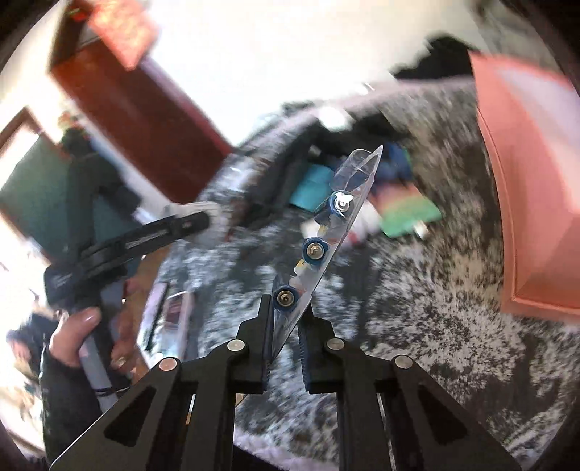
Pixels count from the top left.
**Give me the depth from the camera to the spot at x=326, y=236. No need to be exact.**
~0.10 m.

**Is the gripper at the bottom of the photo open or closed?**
The gripper is closed, or nearly so, on a clear plastic item.

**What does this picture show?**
A black gripper holds up a clear plastic package with round metallic pieces in it, over a cluttered black-and-white speckled surface.

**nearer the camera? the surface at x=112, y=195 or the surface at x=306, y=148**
The surface at x=306, y=148.

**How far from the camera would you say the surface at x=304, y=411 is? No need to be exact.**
~0.17 m.

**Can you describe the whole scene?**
A black gripper reaches in from the bottom, holding a thin clear package with round, dark-rimmed metallic pieces above a mottled black-and-white surface. Behind it is a blurry pile of dark, blue and green items, with a large reddish-orange object on the right. On the left, a person's hand holds another black device, and the room behind is tilted and out of focus.

